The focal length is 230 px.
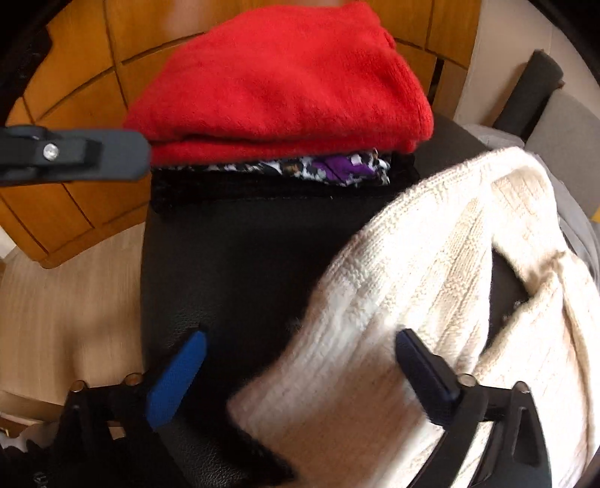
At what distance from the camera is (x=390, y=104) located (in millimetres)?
89

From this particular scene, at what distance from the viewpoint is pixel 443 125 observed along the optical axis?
324 mm

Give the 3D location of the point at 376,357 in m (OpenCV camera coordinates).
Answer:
(0.037, 0.044, 0.100)

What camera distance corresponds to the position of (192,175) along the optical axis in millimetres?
166

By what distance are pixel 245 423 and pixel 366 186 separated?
174 millimetres

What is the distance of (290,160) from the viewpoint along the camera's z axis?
5.30 inches

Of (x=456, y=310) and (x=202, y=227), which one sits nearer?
(x=456, y=310)

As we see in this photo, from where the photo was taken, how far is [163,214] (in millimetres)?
166

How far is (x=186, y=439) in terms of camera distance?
83 millimetres

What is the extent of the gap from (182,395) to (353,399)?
0.252 ft

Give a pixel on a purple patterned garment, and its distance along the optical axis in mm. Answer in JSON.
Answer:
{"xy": [330, 169], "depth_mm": 139}

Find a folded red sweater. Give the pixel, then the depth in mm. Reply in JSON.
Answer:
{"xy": [284, 82], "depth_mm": 93}

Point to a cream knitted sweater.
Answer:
(431,282)

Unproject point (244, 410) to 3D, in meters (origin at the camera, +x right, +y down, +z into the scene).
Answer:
(-0.026, 0.071, 0.094)

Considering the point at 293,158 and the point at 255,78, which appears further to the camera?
the point at 293,158

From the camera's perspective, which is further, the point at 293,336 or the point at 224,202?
the point at 224,202

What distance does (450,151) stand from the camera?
254 millimetres

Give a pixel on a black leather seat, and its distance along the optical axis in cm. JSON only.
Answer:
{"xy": [233, 255], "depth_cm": 14.5}

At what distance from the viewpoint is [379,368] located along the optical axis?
0.097 meters

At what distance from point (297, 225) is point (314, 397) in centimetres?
10.9

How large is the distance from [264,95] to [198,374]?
0.150 metres
